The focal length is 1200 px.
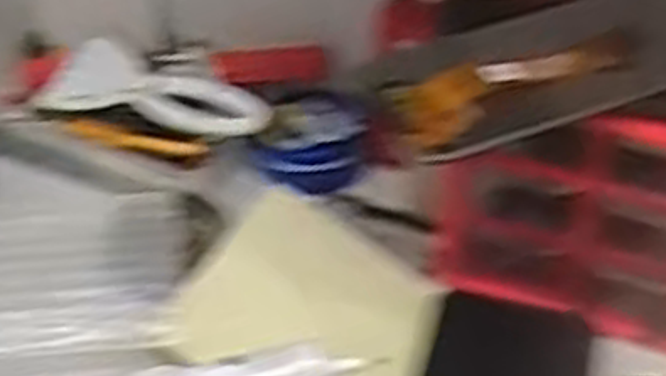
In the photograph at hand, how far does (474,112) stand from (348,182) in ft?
0.55

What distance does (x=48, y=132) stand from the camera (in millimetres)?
643

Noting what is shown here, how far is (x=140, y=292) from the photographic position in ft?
1.79

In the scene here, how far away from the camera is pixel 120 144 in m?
0.64

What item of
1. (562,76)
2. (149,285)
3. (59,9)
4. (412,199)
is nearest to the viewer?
(562,76)

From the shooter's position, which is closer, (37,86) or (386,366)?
(386,366)

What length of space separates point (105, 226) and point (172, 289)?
5.6cm

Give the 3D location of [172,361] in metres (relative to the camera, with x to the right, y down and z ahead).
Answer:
(-0.069, 0.075, 0.524)

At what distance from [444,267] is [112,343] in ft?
0.55

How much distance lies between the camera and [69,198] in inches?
23.64

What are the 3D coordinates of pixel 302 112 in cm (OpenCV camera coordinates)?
(-1.6, -4.1, 64.4)

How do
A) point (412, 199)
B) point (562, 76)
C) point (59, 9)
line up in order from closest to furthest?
point (562, 76) < point (412, 199) < point (59, 9)

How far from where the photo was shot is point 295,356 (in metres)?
0.50

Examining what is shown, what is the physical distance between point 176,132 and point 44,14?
5.98 inches

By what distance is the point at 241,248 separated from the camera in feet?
1.80

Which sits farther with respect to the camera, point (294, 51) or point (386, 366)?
point (294, 51)

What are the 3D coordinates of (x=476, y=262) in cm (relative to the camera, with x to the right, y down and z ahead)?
(6.9, 3.6, 58.2)

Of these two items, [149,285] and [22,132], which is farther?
[22,132]

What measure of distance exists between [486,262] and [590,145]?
0.09m

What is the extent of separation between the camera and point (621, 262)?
0.55m

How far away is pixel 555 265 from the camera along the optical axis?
56.2cm

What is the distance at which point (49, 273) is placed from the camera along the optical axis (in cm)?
55.4

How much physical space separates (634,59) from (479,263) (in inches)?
5.17
